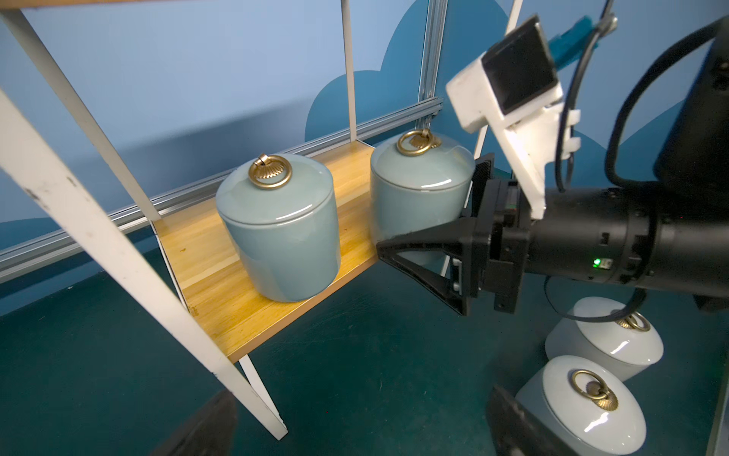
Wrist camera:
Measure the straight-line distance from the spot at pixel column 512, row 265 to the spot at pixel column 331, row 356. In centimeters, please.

~24.8 cm

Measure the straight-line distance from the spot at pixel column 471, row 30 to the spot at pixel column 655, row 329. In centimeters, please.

~65.3 cm

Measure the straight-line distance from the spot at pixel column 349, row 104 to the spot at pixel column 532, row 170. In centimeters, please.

~28.8 cm

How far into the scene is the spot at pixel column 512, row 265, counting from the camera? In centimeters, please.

~14.6 cm

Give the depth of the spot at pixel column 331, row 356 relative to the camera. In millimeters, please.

~324 mm

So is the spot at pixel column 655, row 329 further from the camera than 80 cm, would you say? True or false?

False

